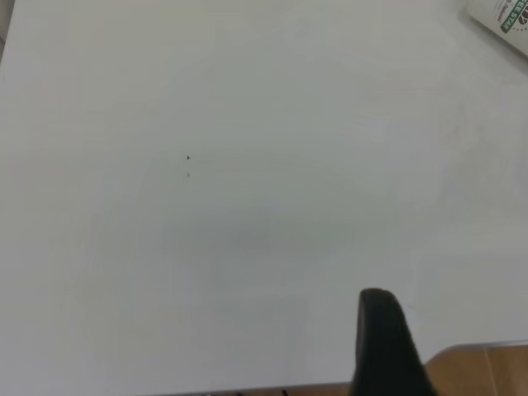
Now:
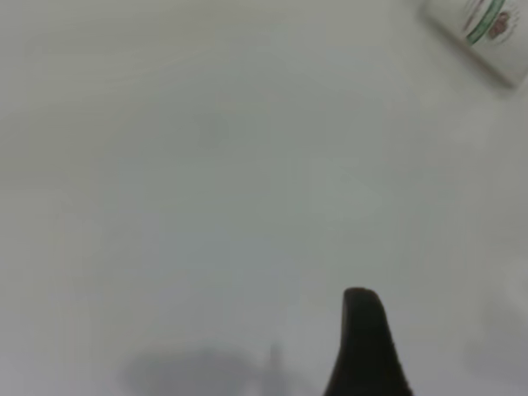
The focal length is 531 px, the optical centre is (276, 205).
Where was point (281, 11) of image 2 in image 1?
[339, 8]
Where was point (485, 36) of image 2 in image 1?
[517, 22]
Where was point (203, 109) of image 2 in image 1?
[267, 75]
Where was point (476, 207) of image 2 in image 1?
[509, 165]
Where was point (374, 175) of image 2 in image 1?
[414, 133]
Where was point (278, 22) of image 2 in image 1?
[336, 15]
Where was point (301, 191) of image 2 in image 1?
[347, 142]
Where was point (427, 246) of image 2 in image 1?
[462, 194]
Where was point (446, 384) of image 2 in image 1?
[477, 312]
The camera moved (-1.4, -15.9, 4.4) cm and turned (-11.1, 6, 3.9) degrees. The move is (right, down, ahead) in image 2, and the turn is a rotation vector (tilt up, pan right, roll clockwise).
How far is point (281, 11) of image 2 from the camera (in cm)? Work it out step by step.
Same point in image 1: (339, 8)
Lens distortion: small
Corrected for the turn = (339, 8) rotated by (11.1, -6, -3.9) degrees = (268, -121)
Disparity in y = -121 − 11 = -132 px
Pixels from centre = -121 − 205 = -326 px
Depth = (focal length × move down − pixels from centre × move ahead) ÷ disparity = (531 × (-15.9) − (-326) × 4.4) ÷ (-132) = (-8442.9 − (-1434.4)) ÷ (-132) = -7008.5 ÷ (-132) = 53.1 cm
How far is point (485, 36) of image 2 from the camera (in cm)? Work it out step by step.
Same point in image 1: (517, 22)
Lens distortion: small
Corrected for the turn = (517, 22) rotated by (11.1, -6, -3.9) degrees = (454, -108)
Disparity in y = -108 − 36 = -144 px
Pixels from centre = -108 − 205 = -313 px
Depth = (focal length × move down − pixels from centre × move ahead) ÷ disparity = (531 × (-15.9) − (-313) × 4.4) ÷ (-144) = (-8442.9 − (-1377.2)) ÷ (-144) = -7065.7 ÷ (-144) = 49.1 cm
